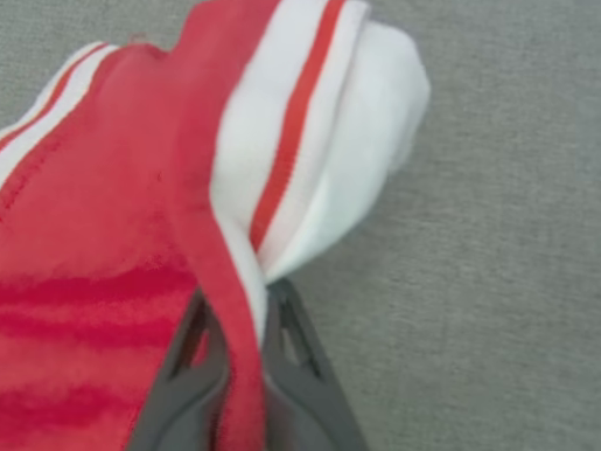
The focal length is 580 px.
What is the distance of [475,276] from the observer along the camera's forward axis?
0.197 metres

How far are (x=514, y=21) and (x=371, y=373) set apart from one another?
0.522ft

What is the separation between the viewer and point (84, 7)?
24.3 cm

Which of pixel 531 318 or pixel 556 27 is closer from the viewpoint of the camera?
pixel 531 318

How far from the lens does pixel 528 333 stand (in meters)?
0.190

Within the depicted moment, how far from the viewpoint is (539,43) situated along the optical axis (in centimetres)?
24.2

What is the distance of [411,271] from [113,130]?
4.46 inches

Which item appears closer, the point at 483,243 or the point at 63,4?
the point at 483,243

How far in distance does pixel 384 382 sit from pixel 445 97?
0.368 feet

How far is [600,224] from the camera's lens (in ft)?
0.680

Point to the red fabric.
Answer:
(76, 313)

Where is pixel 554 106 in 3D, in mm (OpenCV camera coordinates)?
(95, -45, 228)

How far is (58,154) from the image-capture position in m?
0.128

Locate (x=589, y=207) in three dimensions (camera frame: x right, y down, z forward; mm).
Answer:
(100, -6, 210)

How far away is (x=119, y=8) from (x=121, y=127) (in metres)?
0.147

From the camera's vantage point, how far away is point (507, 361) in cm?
18.6

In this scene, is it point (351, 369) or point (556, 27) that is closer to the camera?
point (351, 369)

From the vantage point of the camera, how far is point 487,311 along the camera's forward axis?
0.192 m
